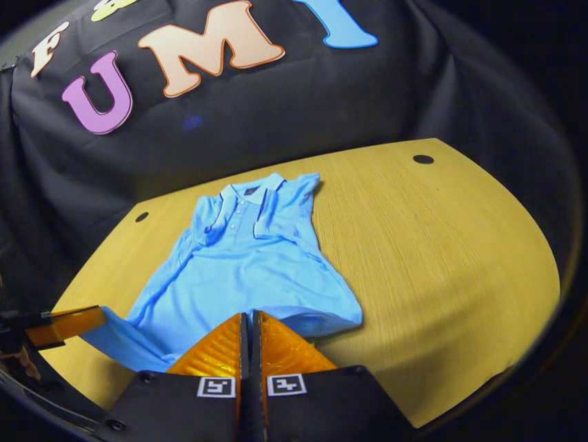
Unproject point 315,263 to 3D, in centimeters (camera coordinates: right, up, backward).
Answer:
(3.2, -6.8, -30.8)

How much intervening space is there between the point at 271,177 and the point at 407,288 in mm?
419

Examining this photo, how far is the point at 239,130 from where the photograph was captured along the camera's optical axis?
550 mm

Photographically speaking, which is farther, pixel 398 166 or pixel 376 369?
pixel 398 166

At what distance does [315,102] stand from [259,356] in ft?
2.00

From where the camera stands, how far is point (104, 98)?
0.37 m

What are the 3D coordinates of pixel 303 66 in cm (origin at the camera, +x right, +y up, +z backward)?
(5.2, 44.9, -44.2)

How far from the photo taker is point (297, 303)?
261 mm

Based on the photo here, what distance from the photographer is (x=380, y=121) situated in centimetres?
55.9

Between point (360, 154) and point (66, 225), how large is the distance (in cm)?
110.5

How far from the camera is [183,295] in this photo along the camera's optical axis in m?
0.29

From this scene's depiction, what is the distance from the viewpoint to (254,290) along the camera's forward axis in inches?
11.30

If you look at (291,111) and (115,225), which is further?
(115,225)

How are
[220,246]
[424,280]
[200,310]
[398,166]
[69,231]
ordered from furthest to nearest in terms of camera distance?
1. [69,231]
2. [398,166]
3. [220,246]
4. [200,310]
5. [424,280]

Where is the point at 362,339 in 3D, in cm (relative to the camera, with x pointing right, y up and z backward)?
(8.4, -14.5, -20.3)

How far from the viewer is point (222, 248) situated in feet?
1.20

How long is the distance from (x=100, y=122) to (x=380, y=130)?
33.80 inches

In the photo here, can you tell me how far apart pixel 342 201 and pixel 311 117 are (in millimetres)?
303

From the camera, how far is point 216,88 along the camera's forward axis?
457mm

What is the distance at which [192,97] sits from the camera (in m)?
0.46

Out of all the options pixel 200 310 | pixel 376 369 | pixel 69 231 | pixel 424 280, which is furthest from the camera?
pixel 69 231

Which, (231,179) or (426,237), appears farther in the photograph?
(231,179)

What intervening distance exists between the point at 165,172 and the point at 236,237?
43.3cm
